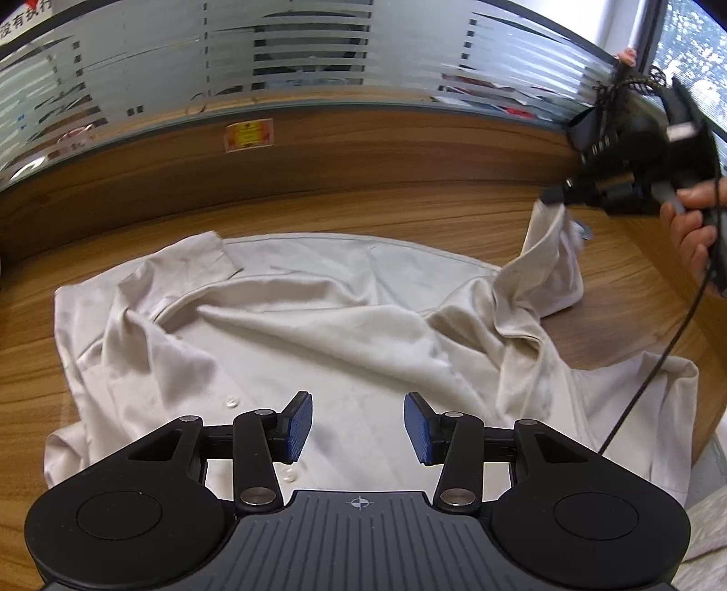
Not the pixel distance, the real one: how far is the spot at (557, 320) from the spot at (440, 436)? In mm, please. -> 363 millimeters
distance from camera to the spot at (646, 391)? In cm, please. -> 30.9 centimeters
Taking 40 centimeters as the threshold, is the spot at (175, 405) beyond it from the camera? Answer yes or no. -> No
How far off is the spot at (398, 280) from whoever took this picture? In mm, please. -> 377 millimeters
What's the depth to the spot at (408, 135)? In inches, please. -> 18.3 inches
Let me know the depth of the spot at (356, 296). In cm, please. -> 35.3 centimeters
